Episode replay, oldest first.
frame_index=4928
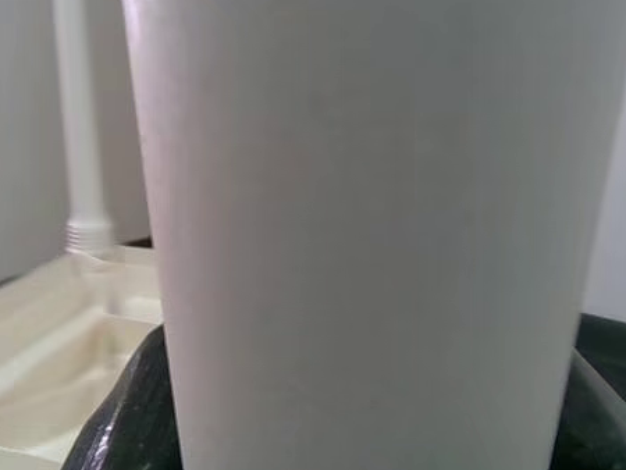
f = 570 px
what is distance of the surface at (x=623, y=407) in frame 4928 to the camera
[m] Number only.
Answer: 0.064
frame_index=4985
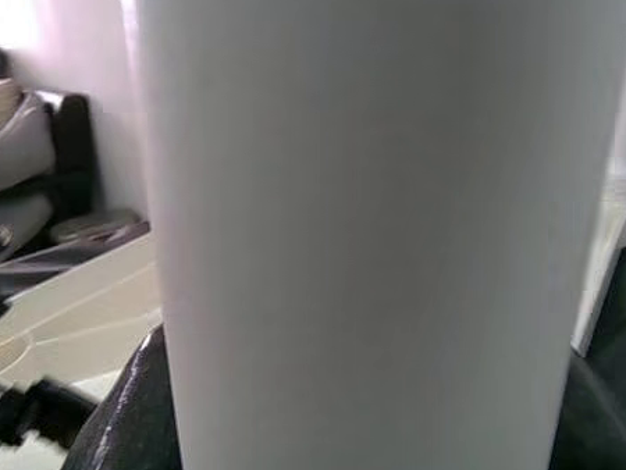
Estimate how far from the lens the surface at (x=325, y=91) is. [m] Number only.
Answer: 0.045
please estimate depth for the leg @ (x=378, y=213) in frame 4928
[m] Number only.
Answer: 0.049
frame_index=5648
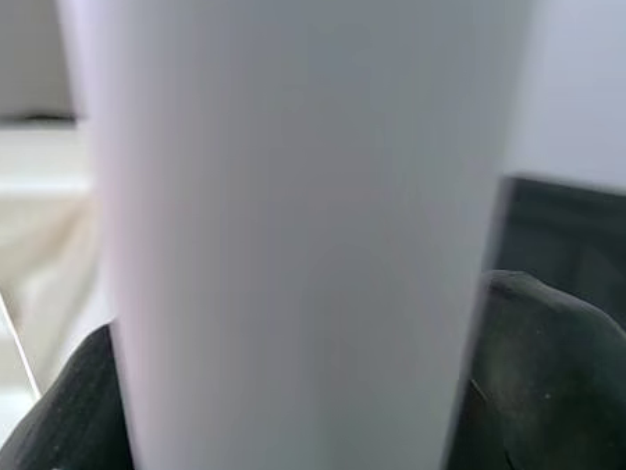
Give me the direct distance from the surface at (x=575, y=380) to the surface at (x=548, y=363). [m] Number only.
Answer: 0.004
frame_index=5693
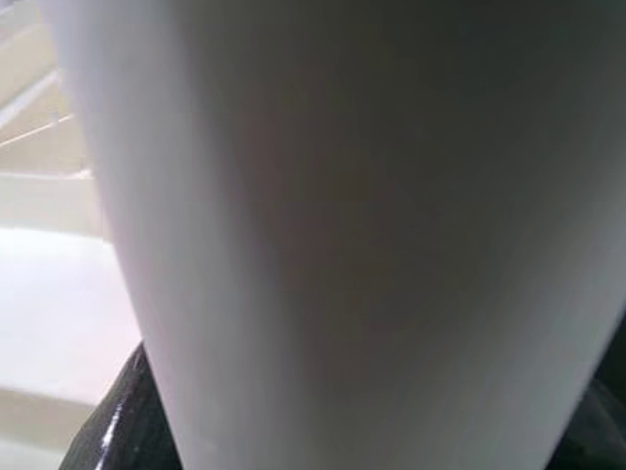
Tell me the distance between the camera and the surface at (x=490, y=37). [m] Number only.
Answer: 0.041
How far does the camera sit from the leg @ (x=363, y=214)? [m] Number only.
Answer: 0.048
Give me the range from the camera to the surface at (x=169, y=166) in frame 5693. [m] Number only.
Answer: 0.050
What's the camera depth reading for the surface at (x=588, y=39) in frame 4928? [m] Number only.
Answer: 0.048
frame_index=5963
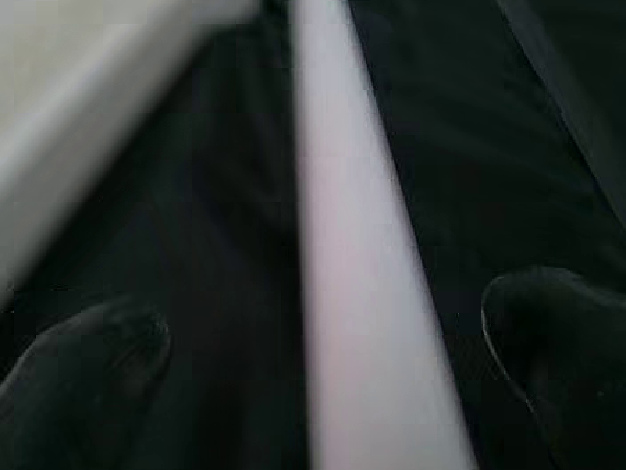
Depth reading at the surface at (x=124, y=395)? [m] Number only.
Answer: 0.072
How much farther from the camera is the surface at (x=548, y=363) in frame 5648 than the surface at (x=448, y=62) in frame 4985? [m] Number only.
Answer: 0.021
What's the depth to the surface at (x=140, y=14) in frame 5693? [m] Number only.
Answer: 0.045
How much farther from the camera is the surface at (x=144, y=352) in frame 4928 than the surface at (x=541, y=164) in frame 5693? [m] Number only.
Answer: 0.023
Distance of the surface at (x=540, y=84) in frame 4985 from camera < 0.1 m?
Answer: yes
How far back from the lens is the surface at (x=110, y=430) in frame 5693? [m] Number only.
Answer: 0.060
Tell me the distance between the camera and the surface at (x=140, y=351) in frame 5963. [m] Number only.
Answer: 0.084
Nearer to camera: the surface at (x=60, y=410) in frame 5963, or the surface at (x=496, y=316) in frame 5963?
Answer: surface at (x=60, y=410) in frame 5963
